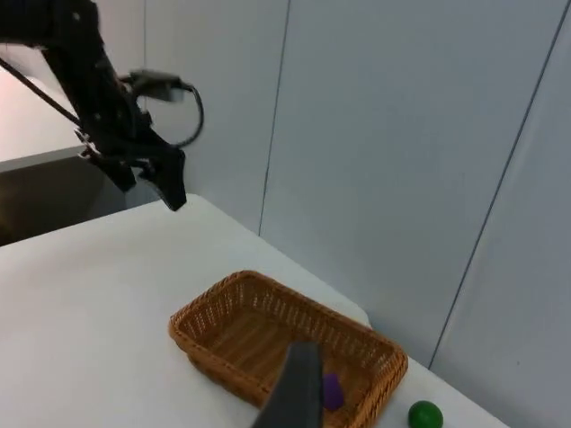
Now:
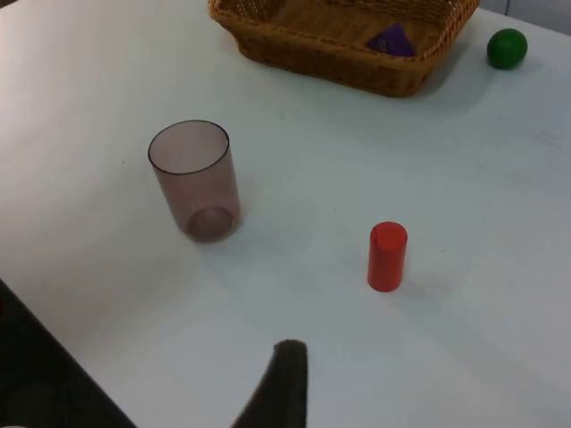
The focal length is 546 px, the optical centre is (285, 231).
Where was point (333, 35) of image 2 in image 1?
[276, 359]
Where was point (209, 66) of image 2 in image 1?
[157, 370]
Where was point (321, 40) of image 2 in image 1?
[262, 388]
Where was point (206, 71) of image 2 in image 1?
[153, 375]
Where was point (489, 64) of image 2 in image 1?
[410, 426]
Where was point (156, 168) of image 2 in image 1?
out of view
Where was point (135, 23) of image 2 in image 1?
[100, 302]
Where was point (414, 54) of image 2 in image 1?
[343, 404]
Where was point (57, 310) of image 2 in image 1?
out of view
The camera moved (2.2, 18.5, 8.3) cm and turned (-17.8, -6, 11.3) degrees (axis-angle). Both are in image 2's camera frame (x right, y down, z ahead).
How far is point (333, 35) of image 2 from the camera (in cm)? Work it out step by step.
Same point in image 1: (276, 359)
Lens distortion: small
Corrected for the turn = (276, 359) rotated by (17.8, 6, -11.3) degrees = (341, 182)
Disparity in y = 182 − 35 = 147 px
Pixels from centre = 182 − 231 = -49 px
Depth = (focal length × move down − pixels from centre × move ahead) ÷ disparity = (546 × 18.5 − (-49) × 8.3) ÷ 147 = (10101 − (-406.7)) ÷ 147 = 10507.7 ÷ 147 = 71.5 cm
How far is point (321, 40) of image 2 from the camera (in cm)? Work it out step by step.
Same point in image 1: (262, 388)
Lens distortion: small
Corrected for the turn = (262, 388) rotated by (17.8, 6, -11.3) degrees = (333, 211)
Disparity in y = 211 − 40 = 171 px
Pixels from centre = 211 − 231 = -20 px
Depth = (focal length × move down − pixels from centre × move ahead) ÷ disparity = (546 × 18.5 − (-20) × 8.3) ÷ 171 = (10101 − (-166)) ÷ 171 = 10267 ÷ 171 = 60.0 cm
